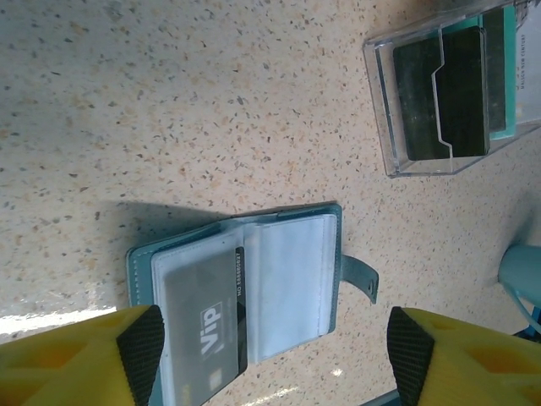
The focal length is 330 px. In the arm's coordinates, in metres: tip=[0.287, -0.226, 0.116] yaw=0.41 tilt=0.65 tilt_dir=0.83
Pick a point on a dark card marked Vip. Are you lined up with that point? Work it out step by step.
Dark card marked Vip: pixel (203, 326)
Going straight down, the gripper lands at: (174, 239)
Gap right in the image ~ 0.011 m
Gap up in the image ~ -0.050 m
Image right, in the arm's axes = (cos(yaw), sin(yaw)) = (cos(0.41), sin(0.41)) = (0.917, 0.399)
Image up, in the arm's axes = (-sin(yaw), cos(yaw)) = (-0.399, 0.917)
Move = gap right * image right + gap up * image up = 0.011 * (0.917, 0.399) + (-0.050) * (-0.399, 0.917) = (0.030, -0.041) m
New position = tip + move = (0.287, -0.226) + (0.030, -0.041) = (0.317, -0.267) m
Distance to move = sqrt(0.030**2 + (-0.041)**2) = 0.051 m
Lined up (within 0.02 m)? 0.051 >= 0.02, so no
